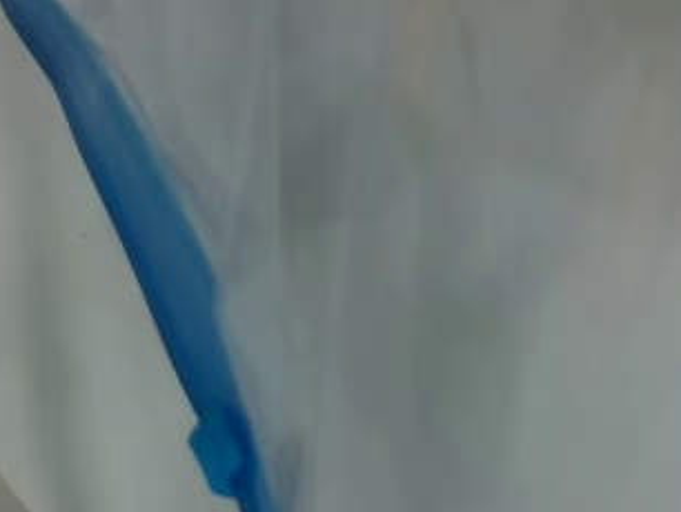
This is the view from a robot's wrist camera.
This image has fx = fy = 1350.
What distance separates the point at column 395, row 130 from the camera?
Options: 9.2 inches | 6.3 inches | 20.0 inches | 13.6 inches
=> 13.6 inches
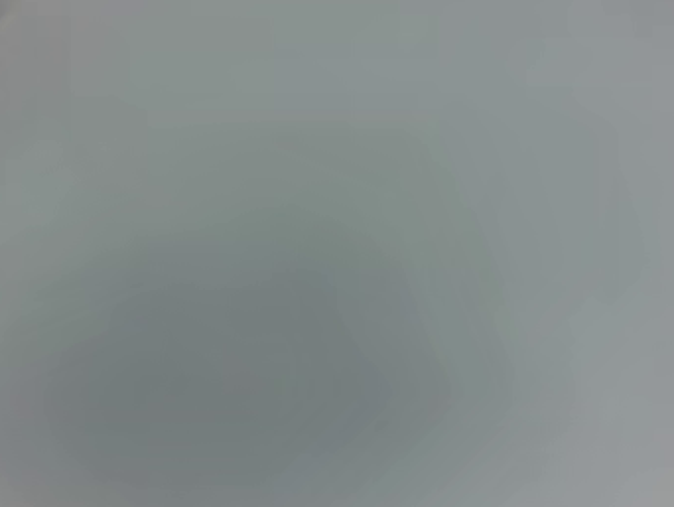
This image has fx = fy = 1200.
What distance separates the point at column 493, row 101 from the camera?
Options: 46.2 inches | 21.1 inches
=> 21.1 inches
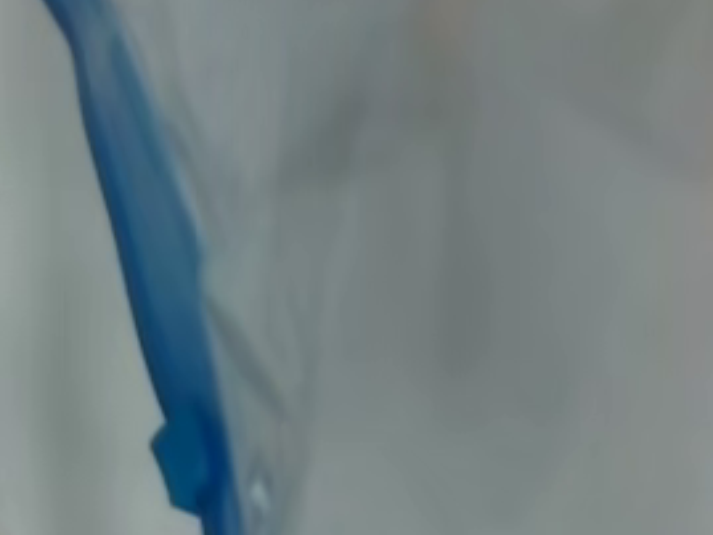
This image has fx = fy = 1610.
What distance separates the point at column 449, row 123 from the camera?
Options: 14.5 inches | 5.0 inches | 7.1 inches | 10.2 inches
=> 14.5 inches
